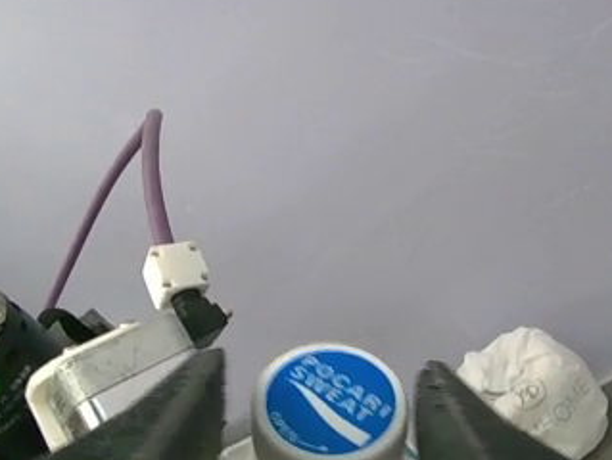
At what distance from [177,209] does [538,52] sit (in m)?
0.39

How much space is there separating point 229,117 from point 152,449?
678 mm

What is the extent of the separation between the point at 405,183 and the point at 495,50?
155 millimetres

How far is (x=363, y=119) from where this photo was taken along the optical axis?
74.6cm

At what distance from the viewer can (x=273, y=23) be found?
2.337ft

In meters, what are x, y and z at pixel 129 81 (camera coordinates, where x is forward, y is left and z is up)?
(0.743, 0.170, 0.143)

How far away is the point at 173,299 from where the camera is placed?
10.01 inches

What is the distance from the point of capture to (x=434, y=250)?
79.8cm

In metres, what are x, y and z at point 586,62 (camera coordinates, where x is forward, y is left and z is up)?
(0.710, -0.265, 0.158)

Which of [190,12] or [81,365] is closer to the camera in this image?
[81,365]

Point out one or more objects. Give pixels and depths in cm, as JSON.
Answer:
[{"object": "white-blue cap", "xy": [329, 399], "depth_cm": 13.3}]

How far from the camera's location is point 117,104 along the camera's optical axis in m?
0.75

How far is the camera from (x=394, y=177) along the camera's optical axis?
30.26 inches

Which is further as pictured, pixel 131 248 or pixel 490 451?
pixel 131 248

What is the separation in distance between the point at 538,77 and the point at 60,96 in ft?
1.52

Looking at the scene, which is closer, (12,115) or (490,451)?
(490,451)

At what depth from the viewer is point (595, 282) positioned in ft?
2.64

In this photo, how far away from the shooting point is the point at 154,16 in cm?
71.6
